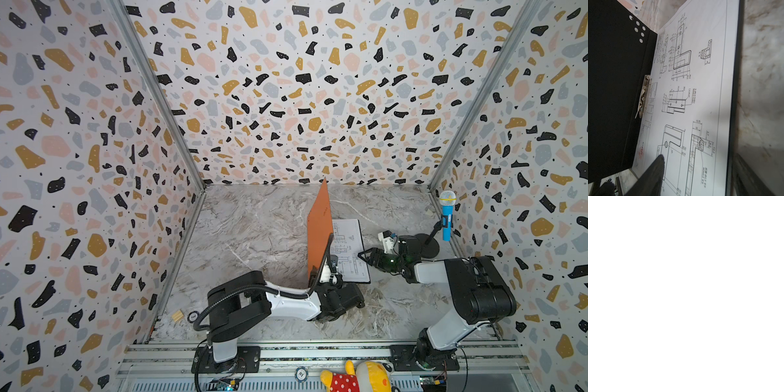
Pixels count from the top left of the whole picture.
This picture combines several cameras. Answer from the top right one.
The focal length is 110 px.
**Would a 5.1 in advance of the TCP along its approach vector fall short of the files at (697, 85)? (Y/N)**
N.

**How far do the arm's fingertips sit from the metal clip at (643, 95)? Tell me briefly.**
Measured at the fingertips, my distance to the metal clip at (643, 95) is 21.8 cm.

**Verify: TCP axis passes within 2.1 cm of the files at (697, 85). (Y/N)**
N.

